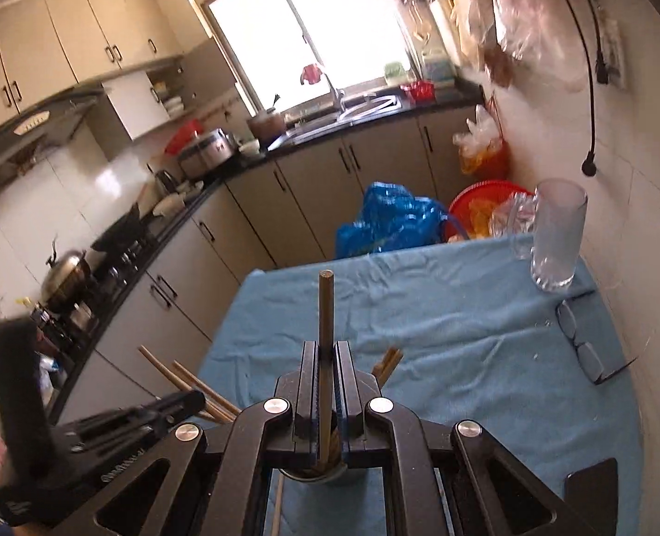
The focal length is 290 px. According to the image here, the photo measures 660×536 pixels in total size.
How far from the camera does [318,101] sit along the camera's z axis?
66.32 inches

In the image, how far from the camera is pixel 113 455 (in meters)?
0.08

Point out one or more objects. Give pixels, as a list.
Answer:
- cup (317, 472)
- single pale chopstick (325, 312)

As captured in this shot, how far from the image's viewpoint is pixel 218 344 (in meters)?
0.52

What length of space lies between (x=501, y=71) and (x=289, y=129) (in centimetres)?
139.9

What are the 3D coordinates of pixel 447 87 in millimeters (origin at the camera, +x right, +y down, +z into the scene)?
(653, -994, 1242)

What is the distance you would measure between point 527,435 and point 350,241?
68.9 cm

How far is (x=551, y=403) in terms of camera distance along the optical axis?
232 mm

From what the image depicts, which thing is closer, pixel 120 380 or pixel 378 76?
pixel 120 380

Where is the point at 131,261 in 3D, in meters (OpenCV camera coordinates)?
(-0.866, -0.036, 1.026)

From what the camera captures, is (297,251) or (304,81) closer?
(304,81)

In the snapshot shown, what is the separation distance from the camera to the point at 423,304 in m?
0.42

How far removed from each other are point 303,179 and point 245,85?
94.5 centimetres

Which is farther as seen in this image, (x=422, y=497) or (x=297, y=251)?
(x=297, y=251)

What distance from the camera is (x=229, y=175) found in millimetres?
1478

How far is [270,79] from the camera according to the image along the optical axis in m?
1.61

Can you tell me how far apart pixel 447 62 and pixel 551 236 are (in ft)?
4.72

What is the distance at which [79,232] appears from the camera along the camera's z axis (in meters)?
1.05
